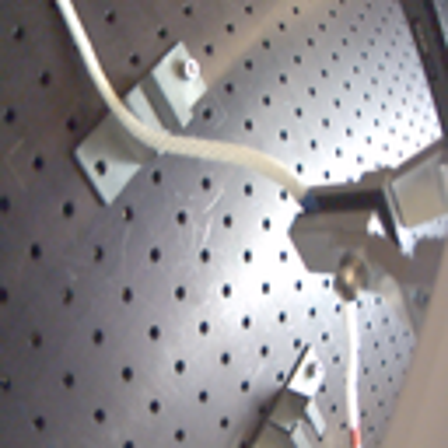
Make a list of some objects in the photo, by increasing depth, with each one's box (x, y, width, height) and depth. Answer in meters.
gray metal block: [144, 42, 62, 88], 0.187 m
metal bracket: [74, 42, 132, 161], 0.191 m
gray metal block: [74, 88, 87, 115], 0.191 m
metal bracket: [252, 346, 74, 102], 0.261 m

